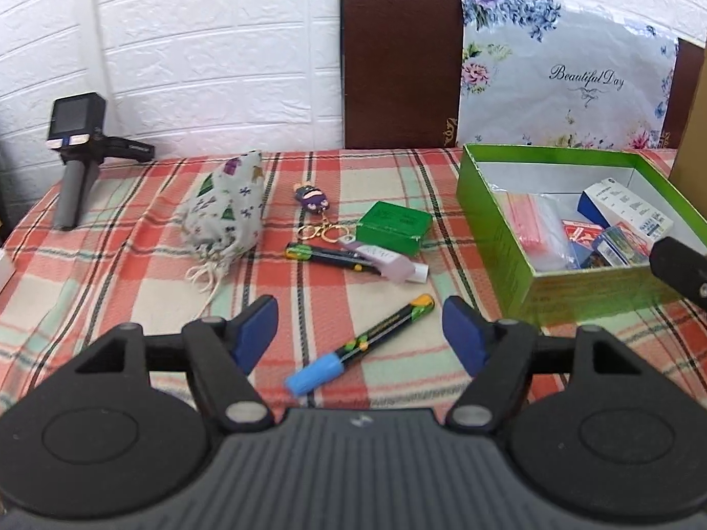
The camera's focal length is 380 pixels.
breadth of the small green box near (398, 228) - 6.0 centimeters
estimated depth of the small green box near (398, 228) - 34.1 centimeters
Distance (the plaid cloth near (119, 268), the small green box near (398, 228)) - 28.3 centimeters
